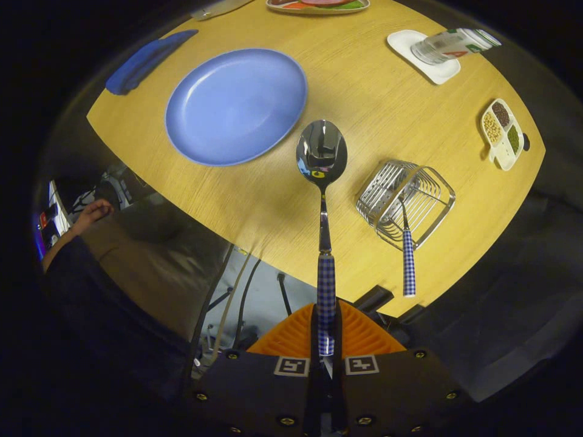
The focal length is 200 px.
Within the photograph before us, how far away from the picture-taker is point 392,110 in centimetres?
22.3

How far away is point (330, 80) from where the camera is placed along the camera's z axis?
21.2 cm

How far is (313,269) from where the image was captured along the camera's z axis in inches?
13.05

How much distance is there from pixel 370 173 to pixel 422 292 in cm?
34.6

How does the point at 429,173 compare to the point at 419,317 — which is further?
the point at 419,317

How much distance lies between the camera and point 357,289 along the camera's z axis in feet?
1.155

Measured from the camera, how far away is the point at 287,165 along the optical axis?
26.6cm

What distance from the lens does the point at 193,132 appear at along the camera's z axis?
0.783 ft

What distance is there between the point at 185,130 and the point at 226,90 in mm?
87

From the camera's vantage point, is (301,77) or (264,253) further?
(264,253)

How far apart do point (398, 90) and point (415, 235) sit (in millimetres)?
286

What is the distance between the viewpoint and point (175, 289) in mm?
308

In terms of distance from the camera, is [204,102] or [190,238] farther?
[190,238]

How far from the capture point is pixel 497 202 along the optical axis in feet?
0.857

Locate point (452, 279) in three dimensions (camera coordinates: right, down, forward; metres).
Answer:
(0.384, 0.172, 0.347)

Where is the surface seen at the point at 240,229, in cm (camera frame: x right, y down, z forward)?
(-8.0, 1.8, 30.5)

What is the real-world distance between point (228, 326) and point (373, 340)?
64.00 inches
